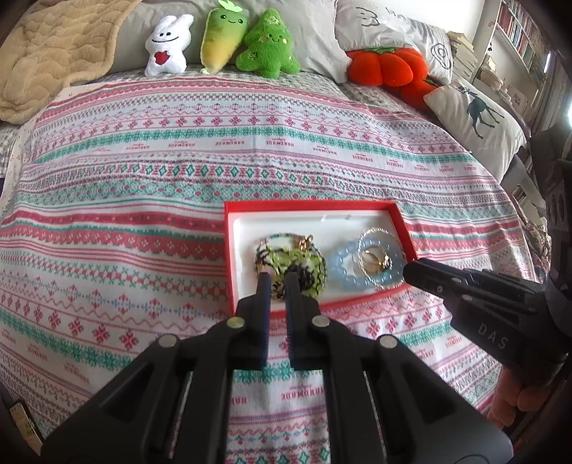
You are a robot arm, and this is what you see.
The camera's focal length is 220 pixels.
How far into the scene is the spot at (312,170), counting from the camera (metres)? Approximately 0.28 m.
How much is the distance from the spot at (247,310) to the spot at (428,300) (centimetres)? approx 24 cm
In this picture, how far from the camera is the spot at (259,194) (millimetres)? 243 mm, roughly.
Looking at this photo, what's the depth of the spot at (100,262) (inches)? Around 6 in.
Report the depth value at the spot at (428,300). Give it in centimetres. 21 cm, roughly.
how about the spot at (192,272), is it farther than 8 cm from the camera Yes.
